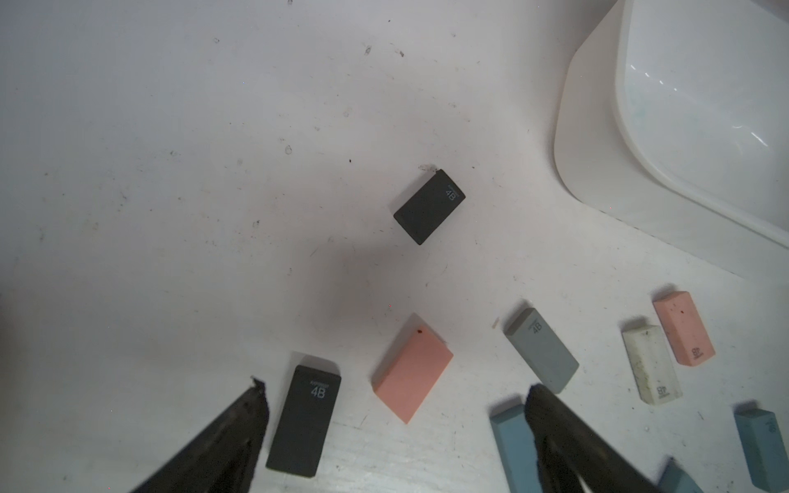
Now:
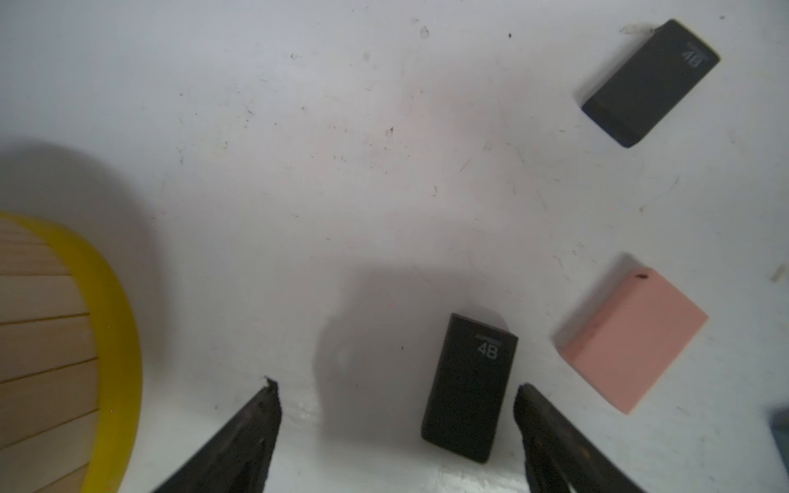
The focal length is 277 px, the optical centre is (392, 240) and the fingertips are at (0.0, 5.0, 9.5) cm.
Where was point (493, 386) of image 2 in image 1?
[321, 418]
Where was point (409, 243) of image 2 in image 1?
[266, 312]
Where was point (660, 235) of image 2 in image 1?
[436, 301]
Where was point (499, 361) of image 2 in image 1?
[326, 399]
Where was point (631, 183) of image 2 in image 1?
[421, 267]
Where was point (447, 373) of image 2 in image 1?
[287, 413]
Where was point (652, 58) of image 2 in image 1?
[430, 192]
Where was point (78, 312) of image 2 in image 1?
out of view
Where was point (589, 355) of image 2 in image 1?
[386, 387]
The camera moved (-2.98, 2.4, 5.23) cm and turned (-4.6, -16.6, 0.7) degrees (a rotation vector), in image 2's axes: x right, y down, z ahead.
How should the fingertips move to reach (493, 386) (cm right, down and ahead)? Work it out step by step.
Match in image 1: (321, 418)
Lens distortion: small
Without the rotation = (321, 418) rotated by (4.6, 16.6, -0.7) degrees = (406, 384)
Shift in x = 406 - 493 = -87 px
Pixels from centre = 406 - 392 = 14 px
Depth = (focal length * move right - pixels from centre * move ahead) / shift = (277 * (-2.98) - 14 * 5.23) / (-87) = (-825.46 - 73.22) / (-87) = -898.68 / (-87) = 10.3 cm
Right of the camera ≈ 3.8 cm
Down from the camera ≈ 5.1 cm
From the fingertips = (right, down, depth) - fingertips = (3.8, 5.1, 10.3) - (0.0, 5.0, 9.5) = (3.8, 0.1, 0.8) cm
Between the fingers? maybe
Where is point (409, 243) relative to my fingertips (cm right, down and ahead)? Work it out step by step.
Match in image 1: (266, 312)
Lens distortion: small
Without the rotation = (266, 312) rotated by (4.6, 16.6, -0.7) degrees = (356, 285)
Shift in x = 356 - 409 = -53 px
Pixels from centre = 356 - 392 = -36 px
Depth = (focal length * move right - pixels from centre * move ahead) / shift = (277 * (-2.98) - (-36) * 5.23) / (-53) = (-825.46 - (-188.28)) / (-53) = -637.18 / (-53) = 12.0 cm
Right of the camera = (x - centre x) * depth / focal length = (409 - 392) * 12.0 / 277 = 0.7 cm
Down from the camera = (y - centre y) * depth / focal length = (243 - 240) * 12.0 / 277 = 0.1 cm
From the fingertips = (right, down, depth) - fingertips = (0.7, 0.1, 12.0) - (0.0, 5.0, 9.5) = (0.7, -4.9, 2.5) cm
Between the fingers? no
